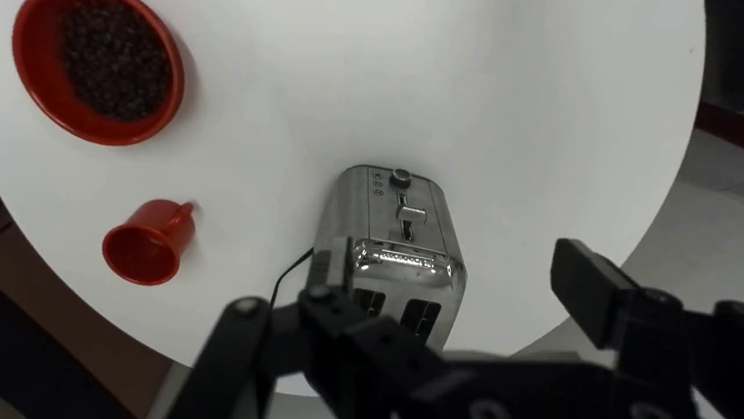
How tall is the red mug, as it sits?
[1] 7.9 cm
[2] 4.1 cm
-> 1
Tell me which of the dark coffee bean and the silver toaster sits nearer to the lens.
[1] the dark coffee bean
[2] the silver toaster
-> 2
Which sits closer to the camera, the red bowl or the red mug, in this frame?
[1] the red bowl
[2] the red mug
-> 1
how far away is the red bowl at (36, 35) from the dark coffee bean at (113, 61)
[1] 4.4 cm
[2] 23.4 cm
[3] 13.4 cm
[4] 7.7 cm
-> 4
